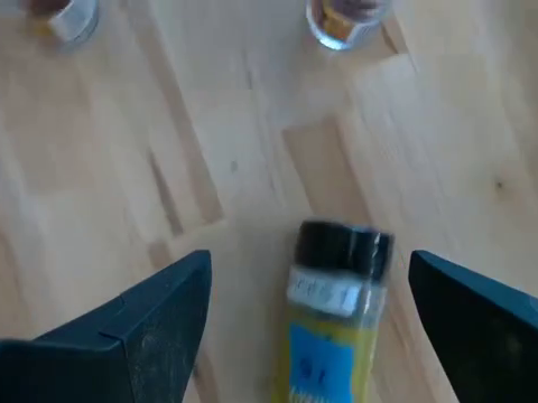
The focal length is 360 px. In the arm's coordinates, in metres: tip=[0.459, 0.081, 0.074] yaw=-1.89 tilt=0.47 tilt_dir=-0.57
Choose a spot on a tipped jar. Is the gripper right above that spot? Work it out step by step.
Tipped jar: pixel (333, 305)
Where the gripper would land: (278, 252)
Offset right in the image ≈ 0.017 m
Offset up in the image ≈ -0.020 m
Image right, in the arm's axes = (cos(yaw), sin(yaw)) = (cos(-1.89), sin(-1.89)) = (-0.314, -0.949)
Image up, in the arm's axes = (-sin(yaw), cos(yaw)) = (0.949, -0.314)
Move = offset right * image right + offset up * image up = 0.017 * (-0.314, -0.949) + (-0.020) * (0.949, -0.314) = (-0.024, -0.010) m
Goal = tip + move = (0.459, 0.081) + (-0.024, -0.010) = (0.435, 0.071) m
Distance to move = sqrt((-0.024)^2 + (-0.010)^2) = 0.026 m
Lined up (within 0.02 m)? 0.026 >= 0.02, so no
